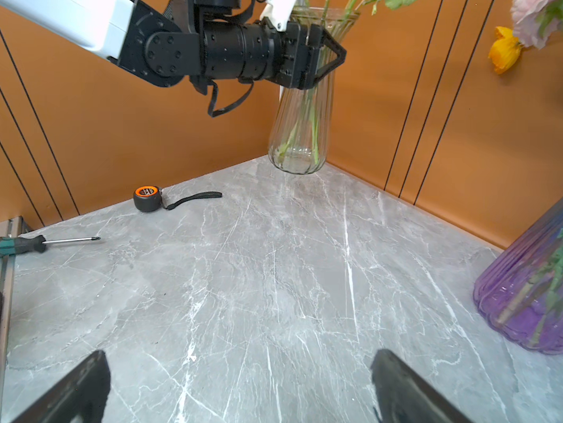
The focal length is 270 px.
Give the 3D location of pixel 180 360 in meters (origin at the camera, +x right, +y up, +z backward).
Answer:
(-0.124, -0.169, -0.307)

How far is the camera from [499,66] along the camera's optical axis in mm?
449

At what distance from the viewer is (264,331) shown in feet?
1.152

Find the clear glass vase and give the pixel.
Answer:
(299, 145)

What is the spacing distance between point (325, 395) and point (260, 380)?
72 millimetres

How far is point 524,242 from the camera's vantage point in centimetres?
36.4

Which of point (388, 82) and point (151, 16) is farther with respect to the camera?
point (388, 82)

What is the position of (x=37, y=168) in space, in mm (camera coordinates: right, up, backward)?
(-508, 84, -481)

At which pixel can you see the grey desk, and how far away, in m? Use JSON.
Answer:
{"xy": [240, 268], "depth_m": 0.432}

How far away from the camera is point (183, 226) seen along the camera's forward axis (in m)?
0.503

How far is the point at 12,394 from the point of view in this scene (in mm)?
255

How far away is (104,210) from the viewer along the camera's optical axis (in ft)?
1.720

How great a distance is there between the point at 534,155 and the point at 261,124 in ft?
1.908

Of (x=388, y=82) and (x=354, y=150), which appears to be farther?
(x=354, y=150)

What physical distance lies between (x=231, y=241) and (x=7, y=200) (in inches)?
18.72

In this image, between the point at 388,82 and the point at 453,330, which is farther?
the point at 388,82

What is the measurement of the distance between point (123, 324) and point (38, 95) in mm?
437

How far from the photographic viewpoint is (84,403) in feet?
0.236

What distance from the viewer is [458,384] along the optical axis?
32.9cm
